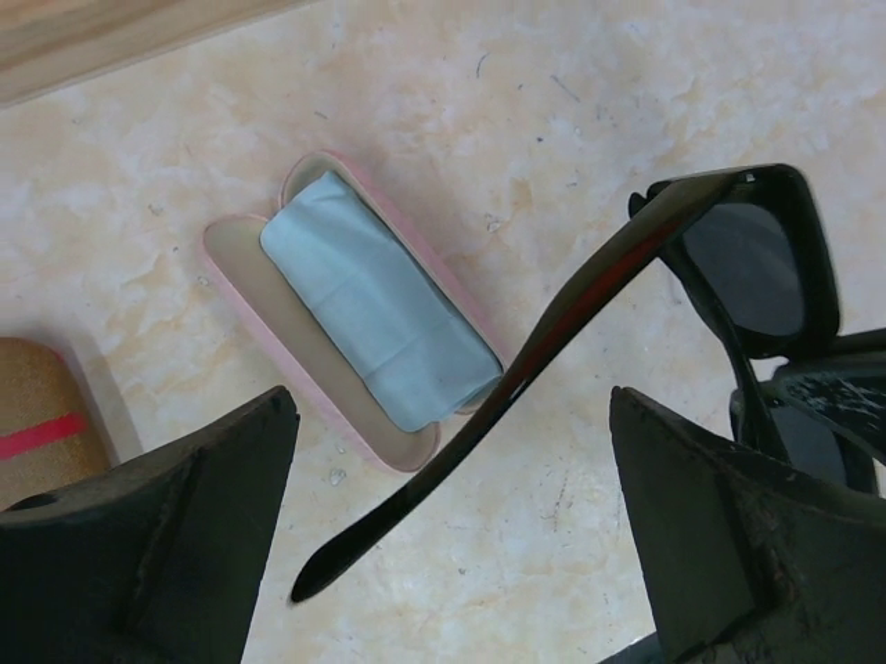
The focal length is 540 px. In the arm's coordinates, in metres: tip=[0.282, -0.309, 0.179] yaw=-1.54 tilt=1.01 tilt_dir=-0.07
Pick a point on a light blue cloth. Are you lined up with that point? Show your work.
Light blue cloth: pixel (417, 353)
Where the gripper would land if lowered straight down: (411, 404)
Error right in the picture ≈ 0.003 m
Error up in the picture ≈ 0.028 m
Picture right, in the arm's axes = (cos(yaw), sin(yaw)) = (cos(-1.54), sin(-1.54)) = (0.031, -1.000)
Picture up, in the arm's axes = (-sin(yaw), cos(yaw)) = (1.000, 0.031)
Move = error right × picture right + error up × picture up = 0.003 × (0.031, -1.000) + 0.028 × (1.000, 0.031) = (0.028, -0.002) m
New position = tip + move = (0.282, -0.309) + (0.028, -0.002) = (0.310, -0.311) m
Distance to move = √(0.028² + (-0.002)²) = 0.028 m
Lined up (within 0.02 m)? 0.028 ≥ 0.02, so no
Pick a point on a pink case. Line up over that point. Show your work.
Pink case: pixel (269, 307)
Where the gripper would land if lowered straight down: (411, 404)
Error right in the picture ≈ -0.072 m
Error up in the picture ≈ 0.046 m
Picture right, in the arm's axes = (cos(yaw), sin(yaw)) = (cos(-1.54), sin(-1.54)) = (0.031, -1.000)
Picture up, in the arm's axes = (-sin(yaw), cos(yaw)) = (1.000, 0.031)
Move = error right × picture right + error up × picture up = -0.072 × (0.031, -1.000) + 0.046 × (1.000, 0.031) = (0.044, 0.073) m
New position = tip + move = (0.282, -0.309) + (0.044, 0.073) = (0.326, -0.236) m
Distance to move = √(0.044² + 0.073²) = 0.085 m
Lined up before moving (within 0.02 m)? 0.085 ≥ 0.02, so no
